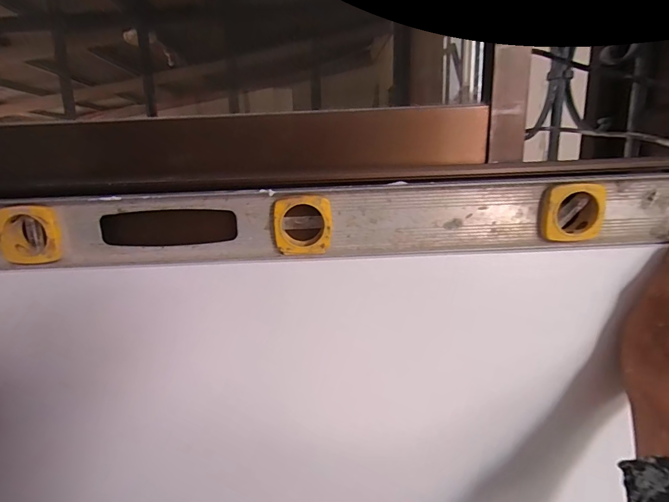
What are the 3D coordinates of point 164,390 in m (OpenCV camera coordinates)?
(-0.160, 0.130, 0.350)

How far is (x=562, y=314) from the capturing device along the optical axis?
0.329 metres

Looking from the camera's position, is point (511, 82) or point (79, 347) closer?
point (79, 347)

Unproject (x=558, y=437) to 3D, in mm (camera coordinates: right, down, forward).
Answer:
(197, 165, 354)

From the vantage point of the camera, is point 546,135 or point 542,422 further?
point 546,135

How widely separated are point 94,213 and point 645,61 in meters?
0.691

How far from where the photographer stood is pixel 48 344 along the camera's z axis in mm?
288

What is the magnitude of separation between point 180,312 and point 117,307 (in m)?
0.050

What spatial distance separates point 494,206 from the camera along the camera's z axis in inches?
12.51

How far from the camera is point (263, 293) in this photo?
1.106 feet

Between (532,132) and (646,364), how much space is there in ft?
1.140

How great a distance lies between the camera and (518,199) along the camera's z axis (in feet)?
1.046

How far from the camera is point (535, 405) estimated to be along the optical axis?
0.350m

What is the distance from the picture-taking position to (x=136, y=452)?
1.170 ft

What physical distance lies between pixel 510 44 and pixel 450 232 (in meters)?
0.171

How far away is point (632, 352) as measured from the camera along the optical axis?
1.019ft

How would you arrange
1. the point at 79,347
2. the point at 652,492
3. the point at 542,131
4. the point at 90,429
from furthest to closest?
the point at 542,131
the point at 90,429
the point at 79,347
the point at 652,492

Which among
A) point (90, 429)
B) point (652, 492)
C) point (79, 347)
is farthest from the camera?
point (90, 429)

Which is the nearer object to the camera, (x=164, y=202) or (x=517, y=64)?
(x=164, y=202)

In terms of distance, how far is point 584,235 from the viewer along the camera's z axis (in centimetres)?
32.3

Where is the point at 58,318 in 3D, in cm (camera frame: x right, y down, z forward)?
(-21.3, 5.1, 28.2)

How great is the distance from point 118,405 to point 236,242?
0.191 meters

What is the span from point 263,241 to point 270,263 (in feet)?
0.067
